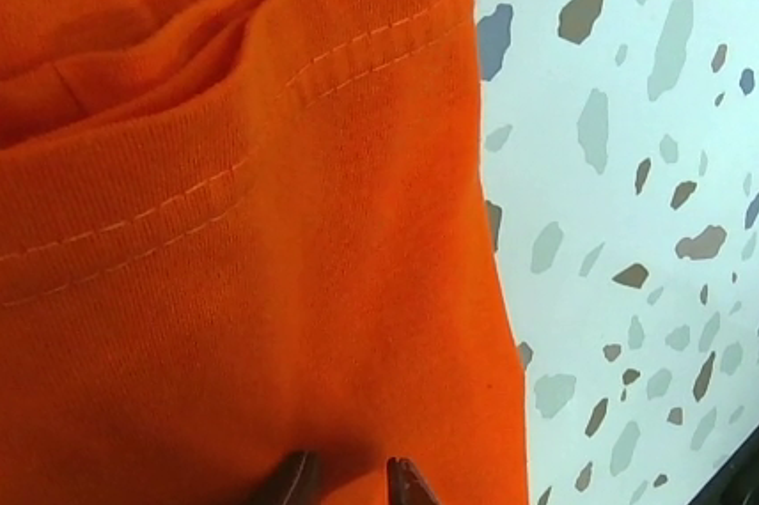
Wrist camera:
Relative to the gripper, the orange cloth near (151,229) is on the left.
